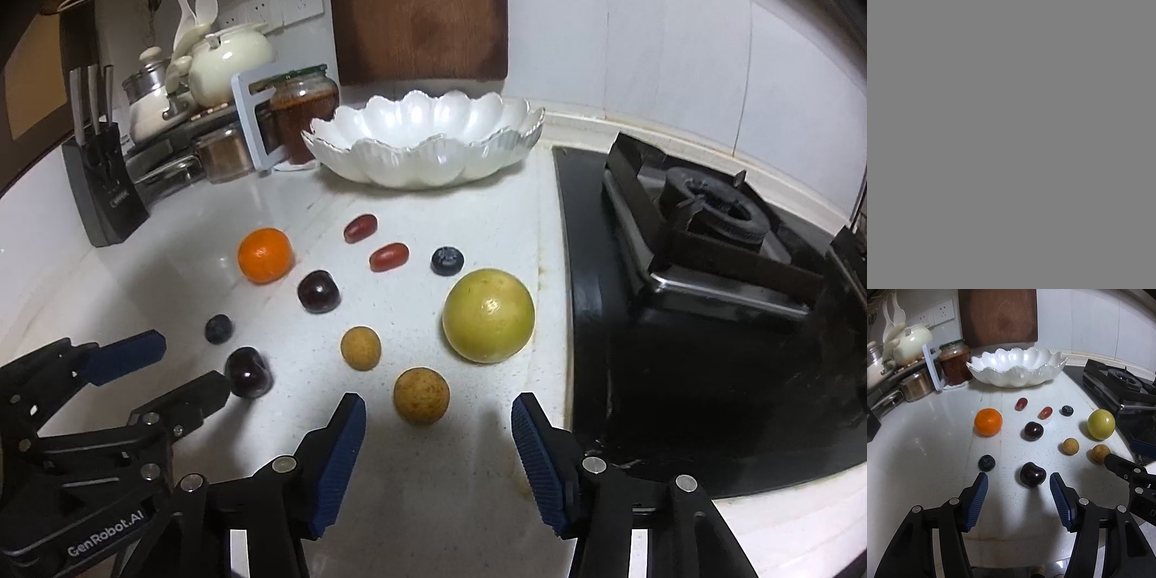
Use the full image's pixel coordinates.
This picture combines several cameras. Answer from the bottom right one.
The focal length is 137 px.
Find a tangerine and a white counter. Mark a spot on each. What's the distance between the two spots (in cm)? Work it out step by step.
Tangerine: at (988, 425), depth ≈ 19.6 cm
White counter: at (909, 467), depth ≈ 18.0 cm
Difference in the image plane ≈ 16.4 cm
Depth difference = 19.6 - 18.0 = 1.6 cm
Straight-line distance = sqrt(difference in the image plane^2 + depth difference^2) = sqrt(16.4^2 + 1.6^2) = 16.5 cm
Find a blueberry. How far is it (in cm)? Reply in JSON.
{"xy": [987, 463], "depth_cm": 16.8}
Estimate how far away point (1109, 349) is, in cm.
42.7
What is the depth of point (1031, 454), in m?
0.188
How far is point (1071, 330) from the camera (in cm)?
38.6
